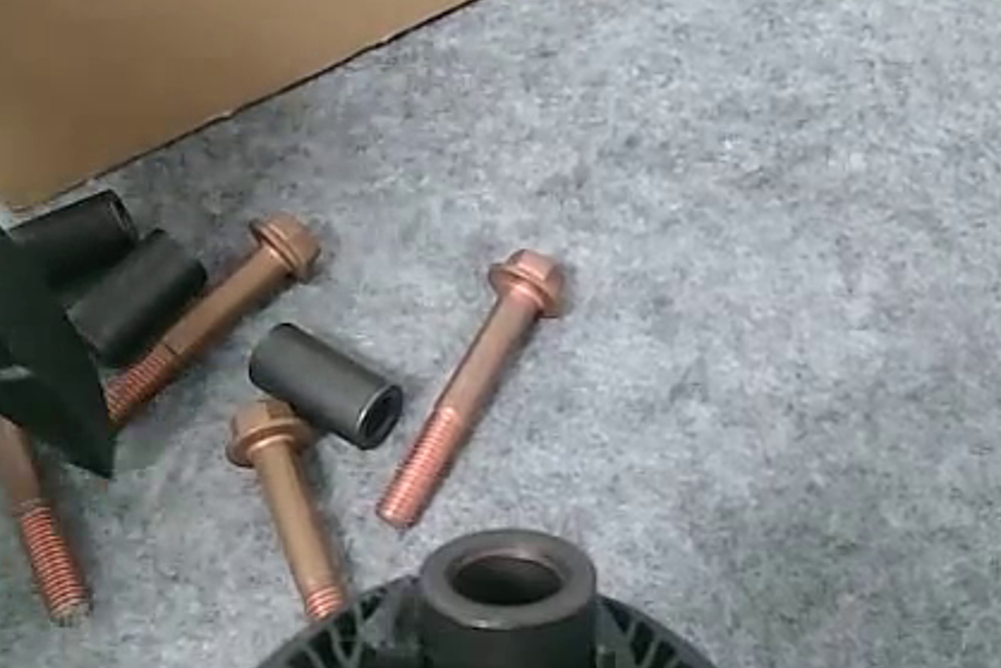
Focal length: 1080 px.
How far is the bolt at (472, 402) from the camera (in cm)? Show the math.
True size ≈ 7.0 cm
Edges: (423, 510), (542, 254)
Size in the image = √((542 - 423)² + (510 - 254)²) = 282 px
Depth = focal length · true size / size in the image = 1080 · 7.0 / 282 = 26.8 cm
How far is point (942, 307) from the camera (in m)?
0.274
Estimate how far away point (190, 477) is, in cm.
26.5
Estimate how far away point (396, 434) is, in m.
0.268
